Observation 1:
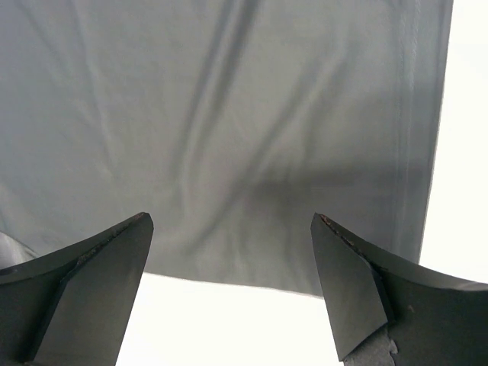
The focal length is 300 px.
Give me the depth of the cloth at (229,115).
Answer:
The cloth at (229,115) sits about 8.7 in away.
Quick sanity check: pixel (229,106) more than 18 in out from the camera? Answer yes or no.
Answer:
No.
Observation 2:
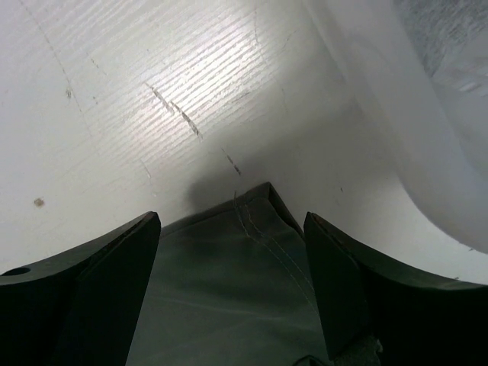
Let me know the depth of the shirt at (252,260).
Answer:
It's roughly 7.5 in from the lens.
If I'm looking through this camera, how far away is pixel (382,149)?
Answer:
6.4 in.
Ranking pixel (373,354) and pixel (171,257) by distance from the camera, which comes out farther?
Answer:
Pixel (171,257), by depth.
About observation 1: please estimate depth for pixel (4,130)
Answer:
12.4 in from the camera.
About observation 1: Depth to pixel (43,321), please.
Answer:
2.7 in from the camera.
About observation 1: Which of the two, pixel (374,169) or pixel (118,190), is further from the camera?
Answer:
My answer is pixel (118,190).
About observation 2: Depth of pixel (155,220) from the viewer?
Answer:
Pixel (155,220) sits about 5.7 in away.
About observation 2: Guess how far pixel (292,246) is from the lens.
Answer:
7.2 in, roughly.
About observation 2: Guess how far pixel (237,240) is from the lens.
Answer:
It's about 7.3 in away.
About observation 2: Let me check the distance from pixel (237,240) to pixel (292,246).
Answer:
1.3 in or so.
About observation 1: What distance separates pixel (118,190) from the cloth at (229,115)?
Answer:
It comes to 5.5 in.
